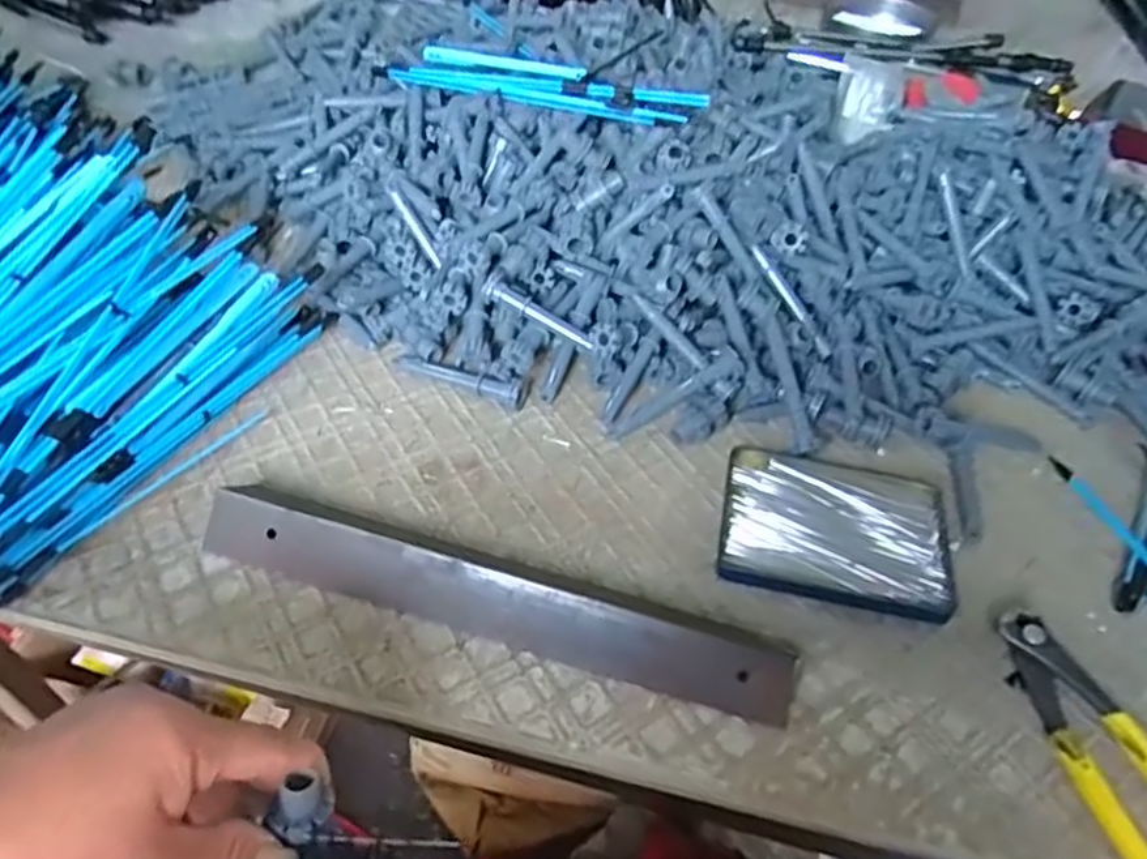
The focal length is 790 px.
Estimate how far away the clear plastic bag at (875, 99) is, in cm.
74.5
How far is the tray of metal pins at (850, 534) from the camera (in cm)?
46.4
